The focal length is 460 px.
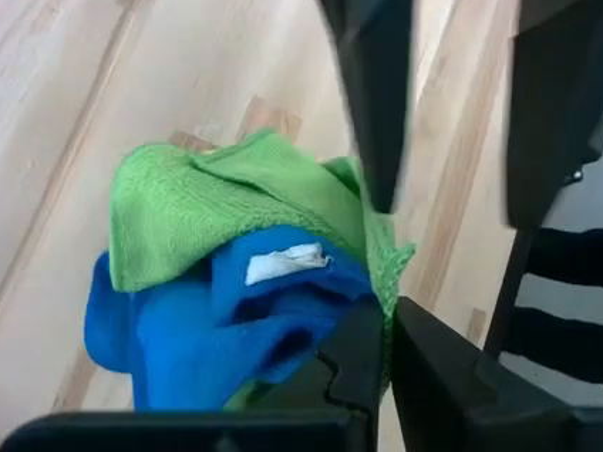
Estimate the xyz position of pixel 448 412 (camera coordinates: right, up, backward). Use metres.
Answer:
(0.020, -0.025, -0.059)

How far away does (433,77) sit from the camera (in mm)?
407

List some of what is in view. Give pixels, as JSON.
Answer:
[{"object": "blue towel", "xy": [167, 329]}]

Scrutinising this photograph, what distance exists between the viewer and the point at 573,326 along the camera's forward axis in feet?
3.246

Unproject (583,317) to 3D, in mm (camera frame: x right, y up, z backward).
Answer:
(910, -296, -1398)

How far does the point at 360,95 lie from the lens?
9.4 centimetres

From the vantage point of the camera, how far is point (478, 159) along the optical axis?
418 mm

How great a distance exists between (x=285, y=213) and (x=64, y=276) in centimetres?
23.0

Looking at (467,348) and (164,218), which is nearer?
(467,348)

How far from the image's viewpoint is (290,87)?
0.368 metres

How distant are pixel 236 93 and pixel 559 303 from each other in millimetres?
1377

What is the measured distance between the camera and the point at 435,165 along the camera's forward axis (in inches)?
15.91

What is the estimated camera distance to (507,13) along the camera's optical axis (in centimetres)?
43.5

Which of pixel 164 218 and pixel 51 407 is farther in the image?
pixel 51 407

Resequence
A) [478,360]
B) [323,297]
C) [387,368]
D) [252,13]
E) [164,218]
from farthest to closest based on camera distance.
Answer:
[252,13] → [164,218] → [323,297] → [387,368] → [478,360]

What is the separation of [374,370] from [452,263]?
0.359 meters

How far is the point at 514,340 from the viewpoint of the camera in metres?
1.122

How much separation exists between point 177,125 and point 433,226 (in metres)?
0.226
